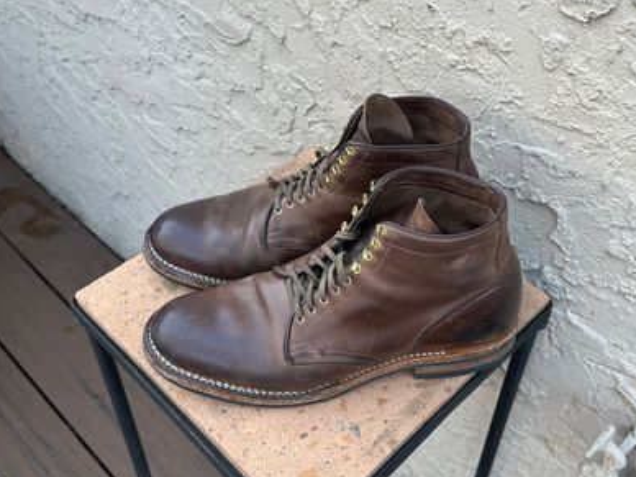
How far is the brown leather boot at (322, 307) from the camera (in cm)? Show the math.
Opposite edges: (143, 331), (520, 259)
True size ≈ 34.6 cm
Size in the image = √((520 - 143)² + (331 - 259)²) = 384 px
Focal length ≈ 710 px
Depth = focal length · true size / size in the image = 710 · 34.6 / 384 = 64.0 cm
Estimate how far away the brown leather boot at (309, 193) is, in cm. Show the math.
Opposite edges: (148, 262), (466, 116)
True size ≈ 35.7 cm
Size in the image = √((466 - 148)² + (262 - 116)²) = 350 px
Depth = focal length · true size / size in the image = 710 · 35.7 / 350 = 72.4 cm
